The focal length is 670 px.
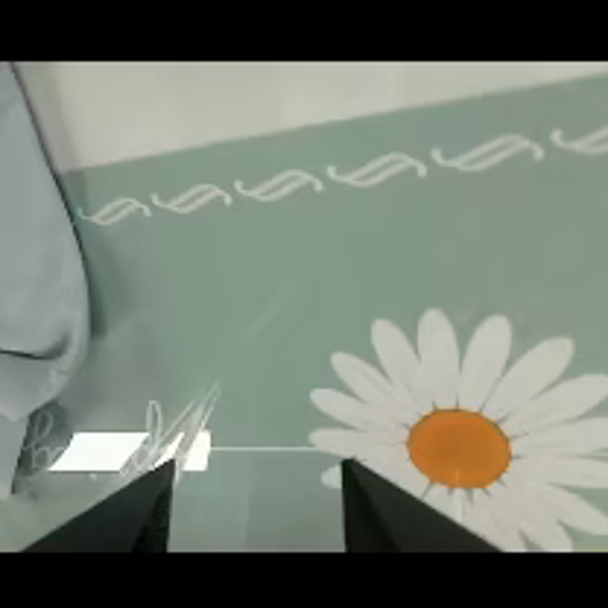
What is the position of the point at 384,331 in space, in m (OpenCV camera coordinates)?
(0.030, 0.010, 0.251)

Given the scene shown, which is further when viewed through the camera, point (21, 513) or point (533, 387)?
point (21, 513)

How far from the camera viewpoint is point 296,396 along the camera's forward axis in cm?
27.5

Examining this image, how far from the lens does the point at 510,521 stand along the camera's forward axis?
10.65 inches

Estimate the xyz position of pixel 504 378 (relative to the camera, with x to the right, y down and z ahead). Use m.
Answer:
(0.071, 0.027, 0.245)

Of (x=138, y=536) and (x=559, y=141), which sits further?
(x=559, y=141)

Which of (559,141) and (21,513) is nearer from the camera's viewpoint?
(559,141)

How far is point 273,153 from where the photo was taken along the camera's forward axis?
241 millimetres

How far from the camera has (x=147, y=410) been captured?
0.304m

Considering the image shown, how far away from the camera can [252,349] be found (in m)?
0.273

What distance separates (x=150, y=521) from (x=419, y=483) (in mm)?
146

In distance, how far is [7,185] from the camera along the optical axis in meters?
0.282

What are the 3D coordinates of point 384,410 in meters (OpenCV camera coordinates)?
(0.032, 0.042, 0.265)

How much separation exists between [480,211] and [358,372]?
0.249 ft

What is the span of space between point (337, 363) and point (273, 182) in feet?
0.242

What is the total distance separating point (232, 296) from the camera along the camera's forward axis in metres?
0.266

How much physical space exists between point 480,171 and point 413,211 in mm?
25

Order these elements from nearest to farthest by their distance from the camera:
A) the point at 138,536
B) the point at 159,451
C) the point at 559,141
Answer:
the point at 138,536
the point at 559,141
the point at 159,451

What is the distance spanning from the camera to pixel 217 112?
0.796 feet

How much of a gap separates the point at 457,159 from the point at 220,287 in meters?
0.101

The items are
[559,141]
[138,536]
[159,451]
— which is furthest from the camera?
[159,451]

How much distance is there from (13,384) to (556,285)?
25.0 centimetres

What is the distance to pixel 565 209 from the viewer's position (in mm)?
219
